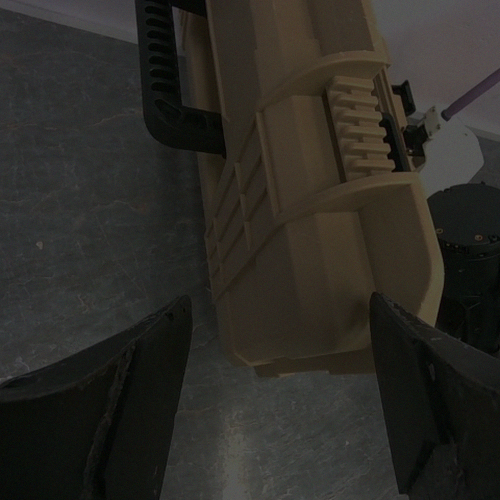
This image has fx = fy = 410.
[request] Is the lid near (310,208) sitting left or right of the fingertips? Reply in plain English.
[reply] My answer: right.
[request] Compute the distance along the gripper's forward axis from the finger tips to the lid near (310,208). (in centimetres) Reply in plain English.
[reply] Roughly 3.2 cm.
